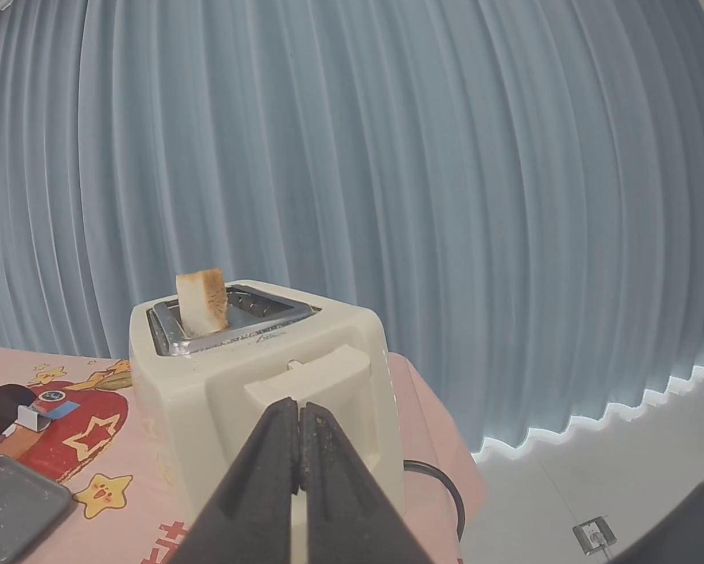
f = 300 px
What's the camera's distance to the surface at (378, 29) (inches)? approximately 29.7 in
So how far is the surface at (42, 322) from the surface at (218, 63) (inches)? approximately 60.2 in
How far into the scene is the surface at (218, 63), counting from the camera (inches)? approximately 31.0 in
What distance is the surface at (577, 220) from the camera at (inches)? approximately 35.3 in
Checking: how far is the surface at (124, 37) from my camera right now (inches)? approximately 28.3 in
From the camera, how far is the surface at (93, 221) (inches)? approximately 34.4 in
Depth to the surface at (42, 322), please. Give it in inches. approximately 40.5 in
